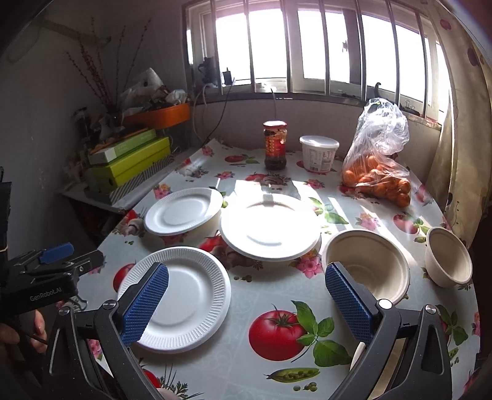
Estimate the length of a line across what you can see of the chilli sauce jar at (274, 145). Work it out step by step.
Real size ≈ 5.6 cm
Opposite edges: (265, 145), (285, 145)
Apparent size = 285 - 265 = 20 px
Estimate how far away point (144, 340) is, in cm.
16.7
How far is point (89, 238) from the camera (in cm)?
88.4
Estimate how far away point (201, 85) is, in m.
0.68
